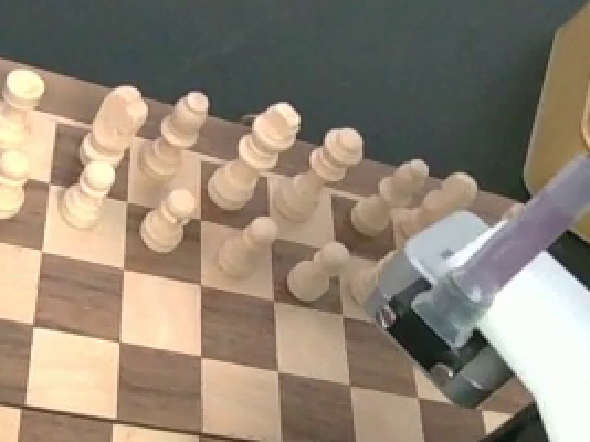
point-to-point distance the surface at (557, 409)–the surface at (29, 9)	28.8 centimeters.
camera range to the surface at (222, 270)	33.2 centimeters.
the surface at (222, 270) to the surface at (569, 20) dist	35.5 centimeters.
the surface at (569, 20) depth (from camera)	58.5 centimeters.
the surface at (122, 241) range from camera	31.7 centimeters.
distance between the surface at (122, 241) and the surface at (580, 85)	29.6 centimeters.
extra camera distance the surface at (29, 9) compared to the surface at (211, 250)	5.2 centimeters.
